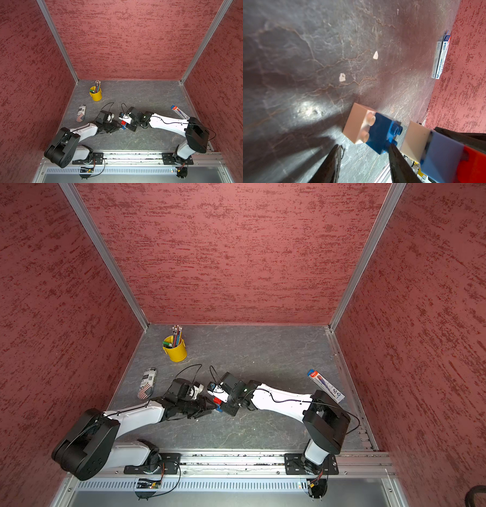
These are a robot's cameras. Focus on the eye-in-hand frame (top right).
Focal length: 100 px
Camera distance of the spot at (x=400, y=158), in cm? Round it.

7 cm.

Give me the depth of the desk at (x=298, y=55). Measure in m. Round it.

Around 0.06 m.

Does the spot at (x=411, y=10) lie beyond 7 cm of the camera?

yes

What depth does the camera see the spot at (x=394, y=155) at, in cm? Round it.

It's roughly 8 cm from the lens.

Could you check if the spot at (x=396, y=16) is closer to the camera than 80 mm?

no

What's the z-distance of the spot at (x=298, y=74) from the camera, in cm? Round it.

Approximately 6 cm.

